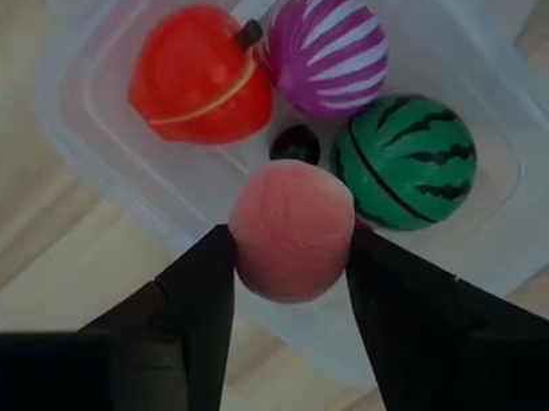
Question: What's the minimum gripper opening that fits around the round pink-peach toy fruit in millimeters? Number only.
Answer: 28

